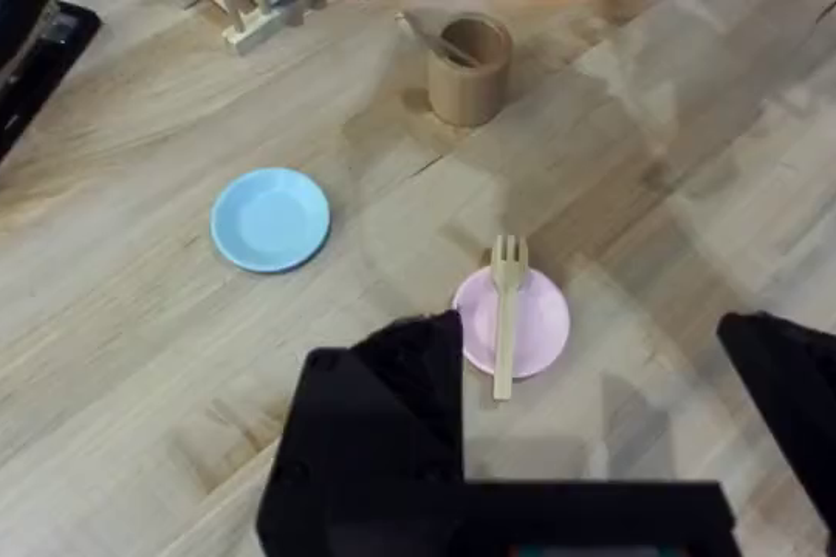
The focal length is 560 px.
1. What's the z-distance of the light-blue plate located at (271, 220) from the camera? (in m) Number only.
0.393
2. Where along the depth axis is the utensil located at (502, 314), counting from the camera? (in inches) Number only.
14.8
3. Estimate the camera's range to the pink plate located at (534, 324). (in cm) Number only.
37.9
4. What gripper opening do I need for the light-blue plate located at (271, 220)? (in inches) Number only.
3.2
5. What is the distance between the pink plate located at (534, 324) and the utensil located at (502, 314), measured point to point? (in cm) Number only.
2.3
